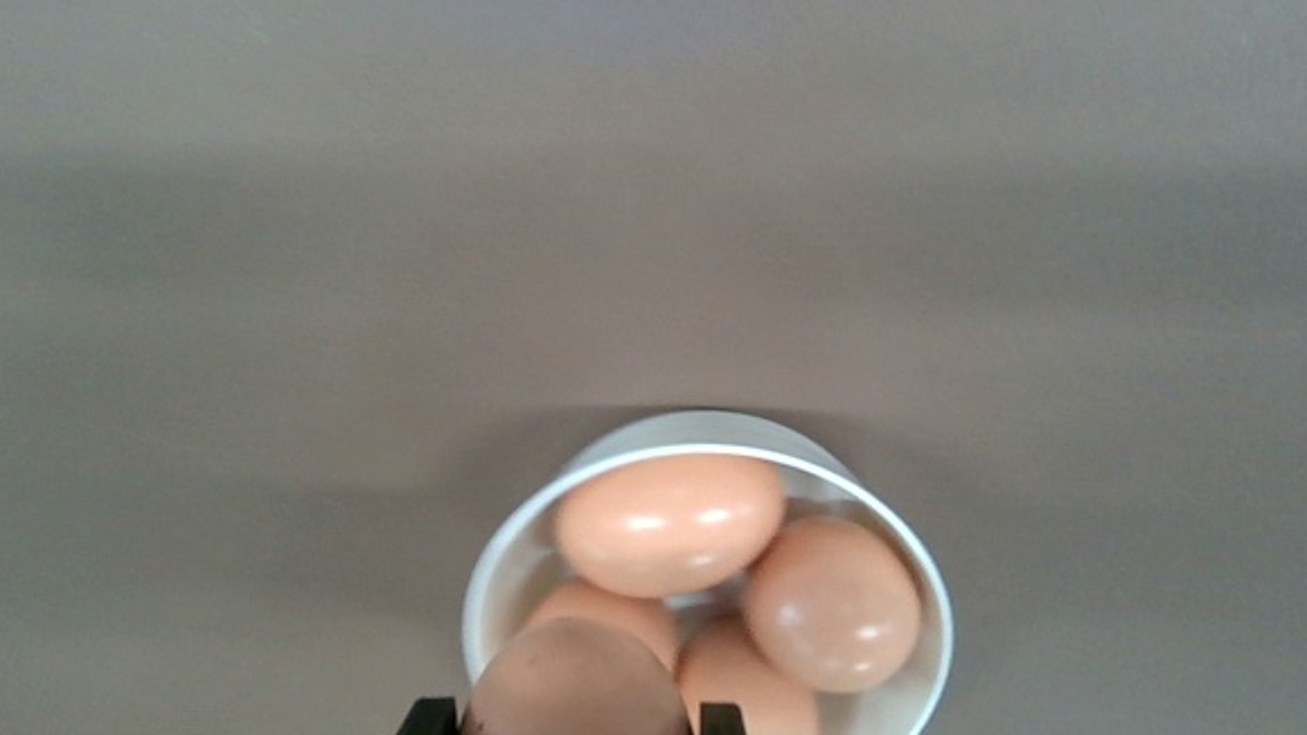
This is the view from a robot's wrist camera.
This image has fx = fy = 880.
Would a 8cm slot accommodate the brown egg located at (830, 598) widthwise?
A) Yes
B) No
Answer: A) Yes
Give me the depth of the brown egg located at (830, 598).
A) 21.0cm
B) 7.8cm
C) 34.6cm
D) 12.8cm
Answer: A) 21.0cm
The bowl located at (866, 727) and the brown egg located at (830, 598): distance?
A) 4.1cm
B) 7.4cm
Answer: A) 4.1cm
